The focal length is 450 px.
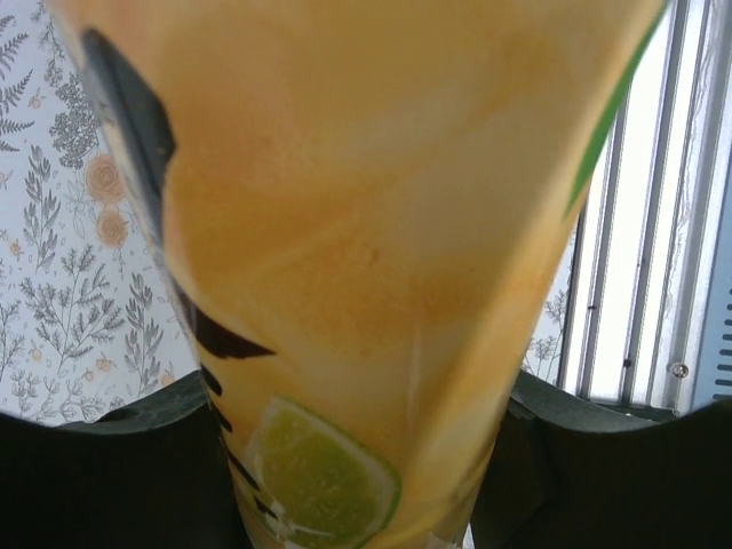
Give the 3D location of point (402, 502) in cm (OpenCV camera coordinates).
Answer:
(0.7, 4.2, 8.2)

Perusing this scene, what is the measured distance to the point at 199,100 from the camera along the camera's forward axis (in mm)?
49

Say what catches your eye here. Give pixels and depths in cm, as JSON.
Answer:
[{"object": "bottle", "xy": [366, 228], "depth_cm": 5.5}]

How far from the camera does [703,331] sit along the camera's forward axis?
318 millimetres

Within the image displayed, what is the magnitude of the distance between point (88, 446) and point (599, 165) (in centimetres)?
35.0

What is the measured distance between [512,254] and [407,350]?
20 millimetres

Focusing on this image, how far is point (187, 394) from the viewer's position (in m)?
0.089

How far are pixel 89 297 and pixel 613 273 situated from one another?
1.401ft

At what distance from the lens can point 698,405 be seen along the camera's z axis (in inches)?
12.69

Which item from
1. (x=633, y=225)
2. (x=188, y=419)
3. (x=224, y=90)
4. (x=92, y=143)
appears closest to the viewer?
(x=224, y=90)

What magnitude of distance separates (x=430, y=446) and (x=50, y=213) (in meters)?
0.430

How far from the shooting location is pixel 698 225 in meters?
0.312

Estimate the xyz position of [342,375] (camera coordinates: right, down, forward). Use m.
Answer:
(-0.003, 0.015, 0.065)

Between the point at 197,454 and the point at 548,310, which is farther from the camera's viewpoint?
the point at 548,310

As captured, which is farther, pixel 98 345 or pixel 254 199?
pixel 98 345

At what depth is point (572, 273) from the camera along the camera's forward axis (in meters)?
0.328

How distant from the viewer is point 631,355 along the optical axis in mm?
327

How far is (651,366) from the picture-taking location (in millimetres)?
325
